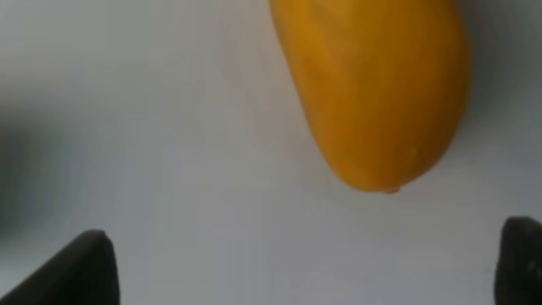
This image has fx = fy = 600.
Input: Is the separation between the mango at <369, 30> and the tool tip below 11 cm?
Output: yes
